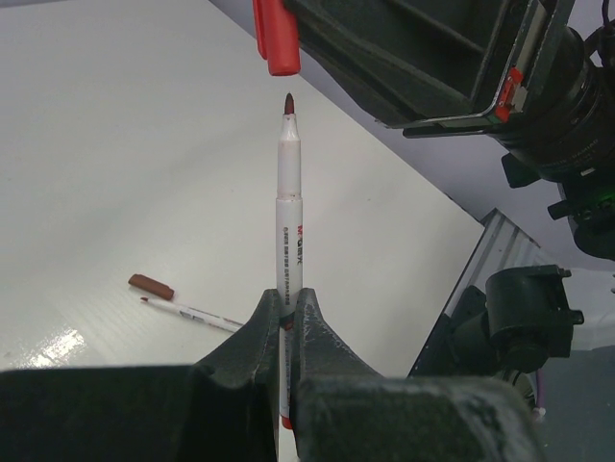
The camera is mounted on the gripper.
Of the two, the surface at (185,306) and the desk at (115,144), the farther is the desk at (115,144).
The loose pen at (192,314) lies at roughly 14 in from the camera.
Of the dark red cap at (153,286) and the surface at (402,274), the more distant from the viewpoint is the surface at (402,274).
